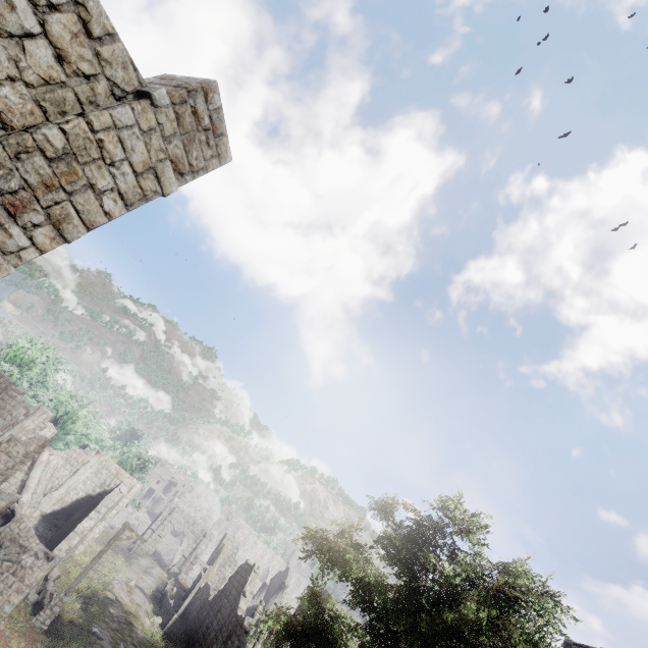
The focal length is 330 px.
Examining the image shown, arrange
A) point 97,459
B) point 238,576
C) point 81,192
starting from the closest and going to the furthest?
point 81,192, point 238,576, point 97,459

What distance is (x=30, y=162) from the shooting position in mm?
3916

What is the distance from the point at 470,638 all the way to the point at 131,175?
46.1 feet

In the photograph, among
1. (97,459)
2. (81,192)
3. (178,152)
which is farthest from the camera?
(97,459)

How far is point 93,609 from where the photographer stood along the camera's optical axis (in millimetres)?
19652

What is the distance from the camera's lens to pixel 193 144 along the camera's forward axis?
558 centimetres

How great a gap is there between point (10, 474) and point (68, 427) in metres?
24.5

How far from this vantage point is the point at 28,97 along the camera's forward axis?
3883 mm

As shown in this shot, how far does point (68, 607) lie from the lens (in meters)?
18.0

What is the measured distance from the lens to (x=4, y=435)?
26.4m

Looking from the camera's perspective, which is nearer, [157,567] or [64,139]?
[64,139]

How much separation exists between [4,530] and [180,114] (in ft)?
85.2

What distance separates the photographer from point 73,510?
30.4m

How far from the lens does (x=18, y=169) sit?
3.86 m

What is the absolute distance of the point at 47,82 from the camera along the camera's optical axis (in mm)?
3972

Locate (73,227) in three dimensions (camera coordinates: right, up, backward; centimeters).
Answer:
(-348, 134, -453)

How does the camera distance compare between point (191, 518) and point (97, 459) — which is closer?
point (97, 459)

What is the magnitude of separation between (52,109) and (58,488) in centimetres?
3814

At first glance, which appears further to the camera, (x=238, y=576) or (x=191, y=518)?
(x=191, y=518)

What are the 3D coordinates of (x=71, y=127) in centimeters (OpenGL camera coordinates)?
(-318, 247, -412)

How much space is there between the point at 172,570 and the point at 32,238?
5245cm

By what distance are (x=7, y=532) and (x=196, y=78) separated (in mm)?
26321

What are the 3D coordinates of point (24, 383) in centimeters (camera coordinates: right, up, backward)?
(-3452, -686, -3760)
